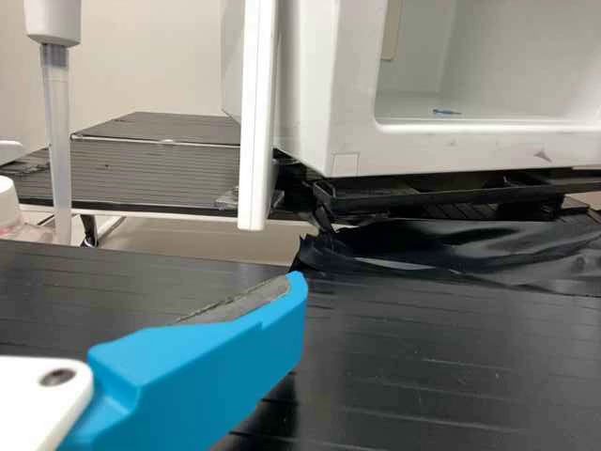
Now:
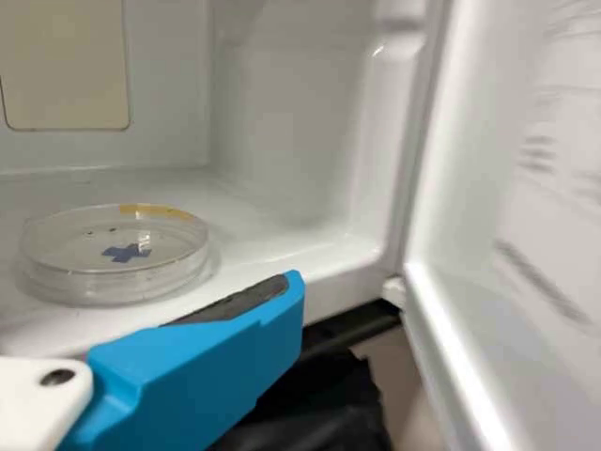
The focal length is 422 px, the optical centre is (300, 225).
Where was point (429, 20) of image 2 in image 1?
out of view
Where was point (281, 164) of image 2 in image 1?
[522, 71]
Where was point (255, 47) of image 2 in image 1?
out of view
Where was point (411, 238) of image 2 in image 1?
out of view
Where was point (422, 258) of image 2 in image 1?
out of view
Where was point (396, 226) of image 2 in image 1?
out of view
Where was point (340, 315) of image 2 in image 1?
[578, 168]
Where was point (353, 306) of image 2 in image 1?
[590, 162]
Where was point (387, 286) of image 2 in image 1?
out of view
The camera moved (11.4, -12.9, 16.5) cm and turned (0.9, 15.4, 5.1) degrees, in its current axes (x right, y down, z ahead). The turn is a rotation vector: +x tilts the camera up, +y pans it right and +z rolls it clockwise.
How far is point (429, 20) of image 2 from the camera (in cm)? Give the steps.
In image 1: out of view, so can't triangulate
Depth by eye ≈ 23.3 cm
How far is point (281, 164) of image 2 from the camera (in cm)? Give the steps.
In image 1: (522, 71)
Lens distortion: small
With the camera's turn undone = (522, 71) rotated by (-0.9, -15.4, -5.1) degrees = (379, 79)
Parallax in x = 379 − 281 = 98 px
Pixels from centre = 379 − 300 = 79 px
Depth = (focal length × move right − pixels from centre × move ahead) / parallax = (422 × 11.4 − 79 × 16.5) / 98 = (4810.8 − 1303.5) / 98 = 3507.3 / 98 = 35.8 cm
